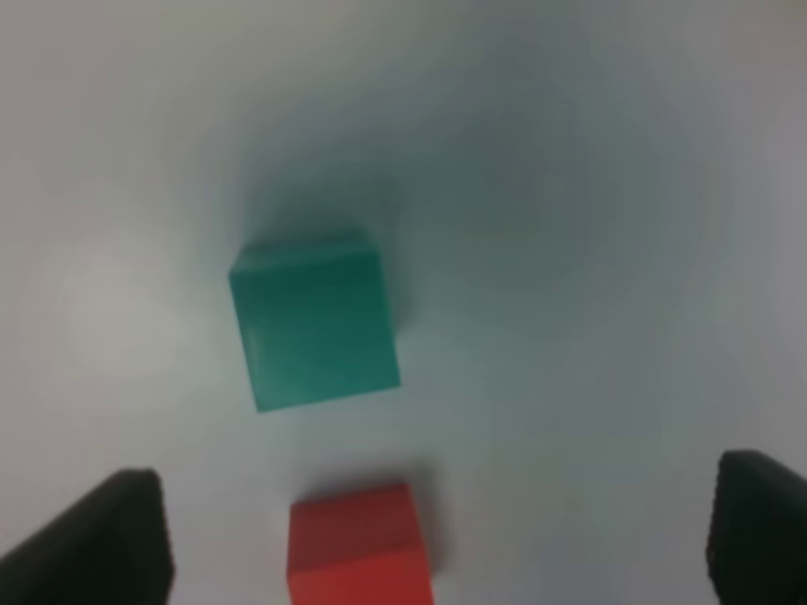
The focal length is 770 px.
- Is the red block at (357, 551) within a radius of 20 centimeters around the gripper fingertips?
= yes
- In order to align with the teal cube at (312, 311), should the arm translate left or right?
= left
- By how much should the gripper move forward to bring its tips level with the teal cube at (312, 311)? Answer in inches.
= 3.4
